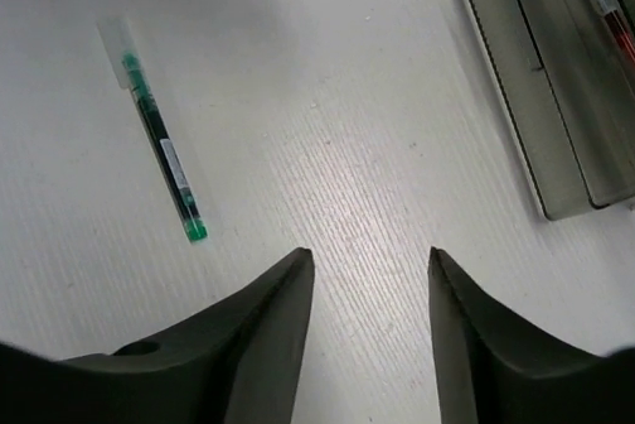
Is the red-marked pen at (605, 10) right of the gripper or left of it?
A) left B) right

B)

What's the depth of the red-marked pen at (605, 10) in this frame?
A) 0.21 m B) 0.35 m

B)

Along the direction of approach, how far does the green pen at (161, 155) lie ahead of the tips?
A) 0.16 m B) 0.11 m C) 0.08 m

B)

Gripper needs to go left or right to reach the green pen at (161, 155)?
A) left B) right

A)

